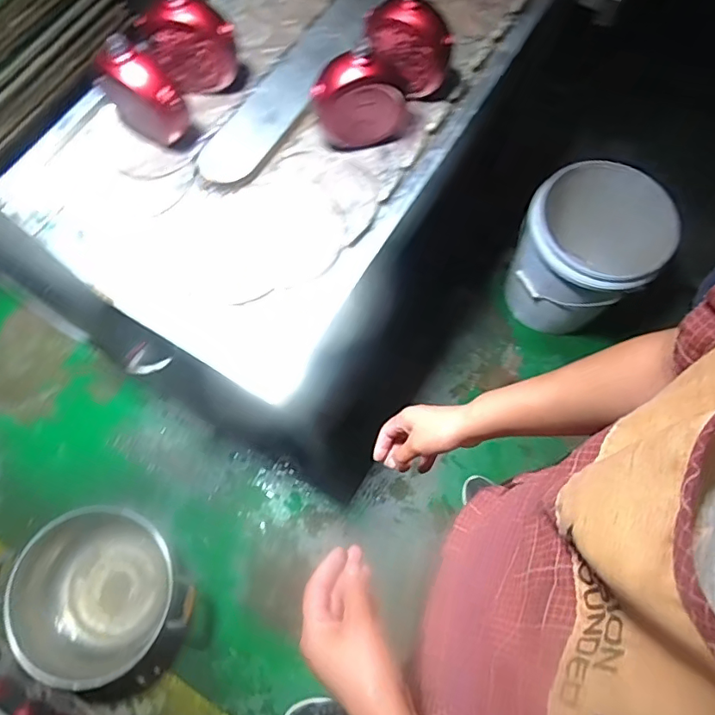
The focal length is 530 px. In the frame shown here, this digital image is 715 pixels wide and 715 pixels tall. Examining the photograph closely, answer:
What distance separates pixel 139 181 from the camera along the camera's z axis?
796 millimetres

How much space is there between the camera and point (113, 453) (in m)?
1.336

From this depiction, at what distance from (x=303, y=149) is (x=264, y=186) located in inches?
3.46

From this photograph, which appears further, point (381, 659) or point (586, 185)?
point (586, 185)

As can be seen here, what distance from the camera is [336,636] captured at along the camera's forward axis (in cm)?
40.4

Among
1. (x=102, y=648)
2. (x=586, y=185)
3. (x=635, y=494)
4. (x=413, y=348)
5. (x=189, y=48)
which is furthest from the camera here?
(x=413, y=348)

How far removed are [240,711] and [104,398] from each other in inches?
32.13

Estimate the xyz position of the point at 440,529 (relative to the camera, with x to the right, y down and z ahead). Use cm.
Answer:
(20.3, 41.9, 128.2)

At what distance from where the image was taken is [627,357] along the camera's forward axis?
1.450 ft

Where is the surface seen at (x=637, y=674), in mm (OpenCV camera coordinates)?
(112, 126, 210)

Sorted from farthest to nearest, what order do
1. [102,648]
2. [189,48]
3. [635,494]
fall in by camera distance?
[102,648]
[189,48]
[635,494]

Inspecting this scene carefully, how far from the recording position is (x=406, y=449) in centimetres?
59.0

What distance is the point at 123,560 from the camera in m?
1.189

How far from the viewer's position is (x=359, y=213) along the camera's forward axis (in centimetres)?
77.7

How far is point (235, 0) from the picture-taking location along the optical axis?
0.937 metres

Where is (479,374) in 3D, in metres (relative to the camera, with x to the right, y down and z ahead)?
(0.325, 0.045, 1.402)

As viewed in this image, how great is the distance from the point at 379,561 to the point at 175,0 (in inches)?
45.49

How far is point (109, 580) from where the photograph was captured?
46.31 inches

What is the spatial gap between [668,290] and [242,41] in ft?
3.989

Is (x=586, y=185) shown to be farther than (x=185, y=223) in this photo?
Yes

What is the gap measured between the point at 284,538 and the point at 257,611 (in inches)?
6.67

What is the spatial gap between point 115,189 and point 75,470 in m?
0.873

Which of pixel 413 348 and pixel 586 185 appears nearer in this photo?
pixel 586 185
